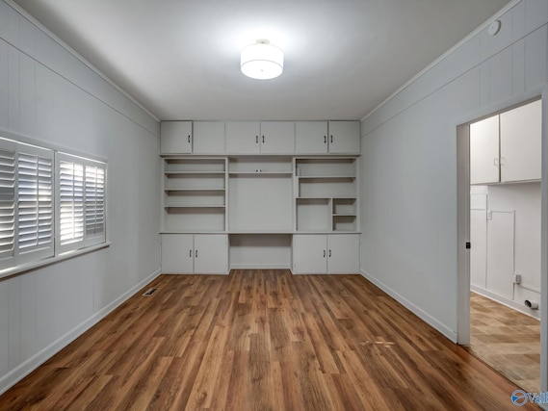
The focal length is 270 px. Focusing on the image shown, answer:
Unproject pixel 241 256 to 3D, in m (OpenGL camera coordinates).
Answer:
(-0.64, -0.98, -5.14)

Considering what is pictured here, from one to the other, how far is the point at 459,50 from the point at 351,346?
9.19ft

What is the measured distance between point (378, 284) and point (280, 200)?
218cm

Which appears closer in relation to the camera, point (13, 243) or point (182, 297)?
point (13, 243)

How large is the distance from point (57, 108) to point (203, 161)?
279cm

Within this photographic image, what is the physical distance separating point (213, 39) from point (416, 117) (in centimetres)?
233

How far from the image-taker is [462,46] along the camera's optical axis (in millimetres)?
2422

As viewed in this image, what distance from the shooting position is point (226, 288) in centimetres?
401

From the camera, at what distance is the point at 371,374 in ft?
6.68

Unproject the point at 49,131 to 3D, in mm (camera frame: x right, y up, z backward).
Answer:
(-1876, 619, -2154)

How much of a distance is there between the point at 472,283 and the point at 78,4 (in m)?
5.45

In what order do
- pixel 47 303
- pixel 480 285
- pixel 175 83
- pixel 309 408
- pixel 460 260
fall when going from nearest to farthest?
pixel 309 408
pixel 47 303
pixel 460 260
pixel 175 83
pixel 480 285

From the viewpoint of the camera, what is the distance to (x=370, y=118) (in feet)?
14.4

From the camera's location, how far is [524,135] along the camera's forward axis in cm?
297

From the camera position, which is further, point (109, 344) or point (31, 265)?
point (109, 344)

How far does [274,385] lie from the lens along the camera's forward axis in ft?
6.17

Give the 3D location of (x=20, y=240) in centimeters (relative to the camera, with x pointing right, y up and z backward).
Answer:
(-184, -25, -186)

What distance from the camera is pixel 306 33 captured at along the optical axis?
226 cm

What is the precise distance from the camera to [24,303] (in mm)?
1888

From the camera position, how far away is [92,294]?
270 cm

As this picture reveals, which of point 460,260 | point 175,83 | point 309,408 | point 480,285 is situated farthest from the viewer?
point 480,285

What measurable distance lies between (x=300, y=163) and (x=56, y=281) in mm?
4019

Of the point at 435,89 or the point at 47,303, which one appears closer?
the point at 47,303
